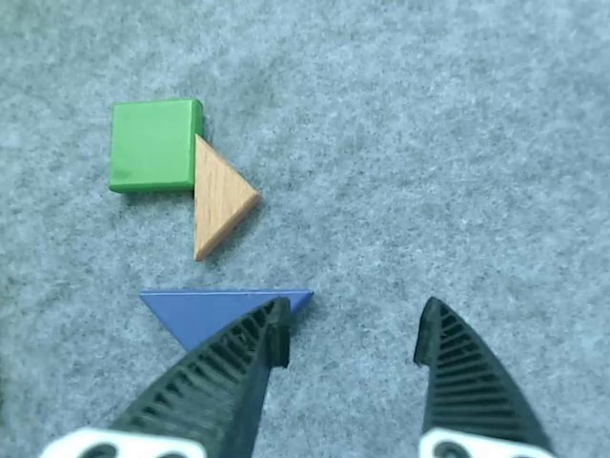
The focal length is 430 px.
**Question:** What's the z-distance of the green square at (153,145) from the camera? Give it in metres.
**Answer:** 0.167m

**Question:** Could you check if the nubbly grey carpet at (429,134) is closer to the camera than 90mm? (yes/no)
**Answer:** no

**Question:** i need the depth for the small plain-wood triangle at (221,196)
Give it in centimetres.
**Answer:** 16.1cm

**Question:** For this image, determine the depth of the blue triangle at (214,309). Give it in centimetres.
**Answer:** 15.6cm

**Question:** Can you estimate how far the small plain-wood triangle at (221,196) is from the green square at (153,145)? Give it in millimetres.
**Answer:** 35mm

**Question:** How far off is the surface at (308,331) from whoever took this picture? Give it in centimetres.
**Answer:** 16.0cm

